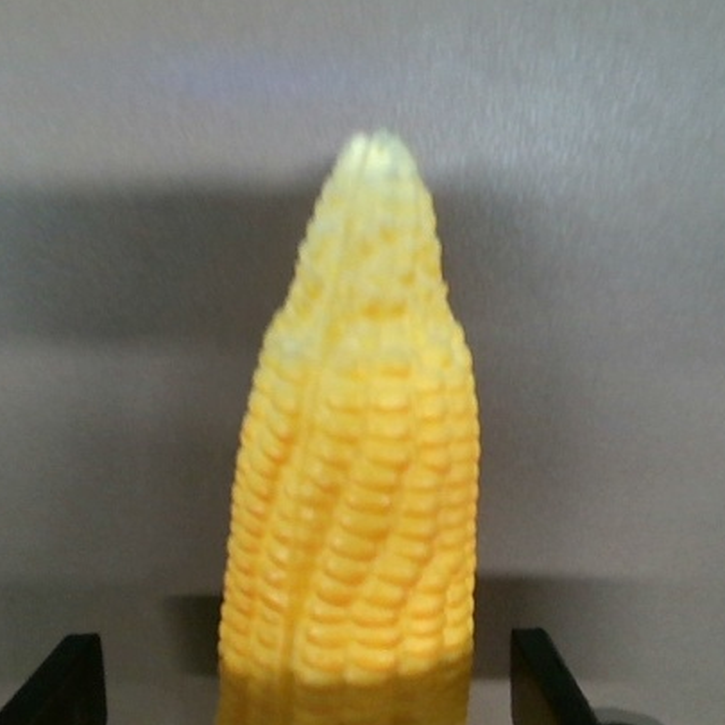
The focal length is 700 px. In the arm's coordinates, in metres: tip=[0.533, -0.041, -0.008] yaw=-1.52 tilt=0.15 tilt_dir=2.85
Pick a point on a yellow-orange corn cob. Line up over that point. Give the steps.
Yellow-orange corn cob: pixel (348, 586)
Spot straight below the gripper: (309, 639)
Offset right in the image ≈ 0.012 m
Offset up in the image ≈ 0.040 m
Image right, in the arm's axes = (cos(yaw), sin(yaw)) = (cos(-1.52), sin(-1.52)) = (0.051, -0.999)
Image up, in the arm's axes = (-sin(yaw), cos(yaw)) = (0.999, 0.051)
Move = offset right * image right + offset up * image up = 0.012 * (0.051, -0.999) + 0.040 * (0.999, 0.051) = (0.041, -0.010) m
New position = tip + move = (0.533, -0.041) + (0.041, -0.010) = (0.574, -0.051) m
Length of the move = sqrt(0.041^2 + (-0.010)^2) = 0.042 m
Lined up to begin with (within 0.02 m)? 0.042 >= 0.02, so no
